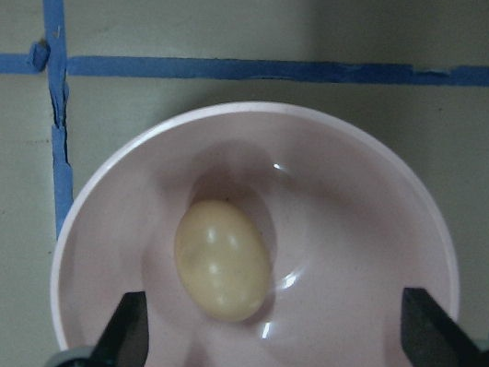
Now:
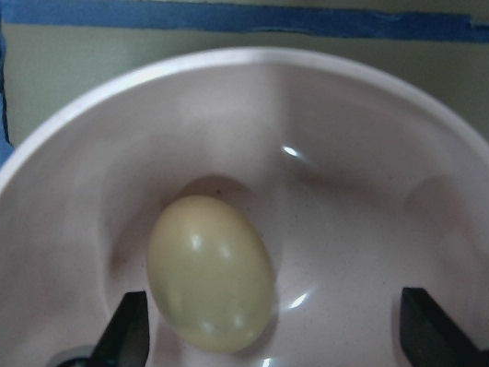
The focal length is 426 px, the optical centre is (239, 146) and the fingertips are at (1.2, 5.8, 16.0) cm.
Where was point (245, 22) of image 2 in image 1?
[245, 72]
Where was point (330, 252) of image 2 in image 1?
[314, 244]
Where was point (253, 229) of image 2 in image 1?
[255, 228]
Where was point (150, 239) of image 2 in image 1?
[177, 232]
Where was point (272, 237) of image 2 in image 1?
[269, 233]
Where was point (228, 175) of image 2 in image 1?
[234, 185]
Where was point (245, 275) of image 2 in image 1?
[248, 259]
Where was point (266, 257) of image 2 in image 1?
[264, 249]
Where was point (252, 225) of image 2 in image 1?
[254, 225]
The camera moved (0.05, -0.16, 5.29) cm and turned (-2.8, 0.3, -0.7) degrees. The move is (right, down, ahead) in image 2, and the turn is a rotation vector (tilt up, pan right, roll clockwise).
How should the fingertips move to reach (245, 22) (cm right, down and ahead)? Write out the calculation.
Same point in image 1: (245, 72)
Lens distortion: small
Without the rotation = (245, 72) rotated by (2.8, -0.3, 0.7) degrees = (244, 50)
Shift in y = 50 - 22 = 28 px
Pixels from centre = 50 - 146 = -96 px
Depth = (focal length × move down - pixels from centre × move ahead) / shift = (426 × (-0.16) - (-96) × 5.29) / 28 = (-68.16 - (-507.84)) / 28 = 439.68 / 28 = 15.7 cm
Right of the camera = (x - centre x) × depth / focal length = (245 - 239) × 15.7 / 426 = 0.2 cm
Down from the camera = (y - centre y) × depth / focal length = (22 - 146) × 15.7 / 426 = -4.6 cm
From the fingertips = (right, down, depth) - fingertips = (0.2, -4.6, 15.7) - (1.2, 5.8, 16.0) = (-1.0, -10.4, -0.3) cm
Between the fingers? no
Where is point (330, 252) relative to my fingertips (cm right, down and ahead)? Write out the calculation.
Same point in image 1: (314, 244)
Lens distortion: small
Without the rotation = (314, 244) rotated by (2.8, -0.3, 0.7) degrees = (310, 223)
Shift in y = 223 - 252 = -29 px
Pixels from centre = 223 - 146 = 77 px
Depth = (focal length × move down - pixels from centre × move ahead) / shift = (426 × (-0.16) - 77 × 5.29) / (-29) = (-68.16 - 407.33) / (-29) = -475.49 / (-29) = 16.4 cm
Right of the camera = (x - centre x) × depth / focal length = (330 - 239) × 16.4 / 426 = 3.5 cm
Down from the camera = (y - centre y) × depth / focal length = (252 - 146) × 16.4 / 426 = 4.1 cm
From the fingertips = (right, down, depth) - fingertips = (3.5, 4.1, 16.4) - (1.2, 5.8, 16.0) = (2.3, -1.7, 0.4) cm
Between the fingers? maybe
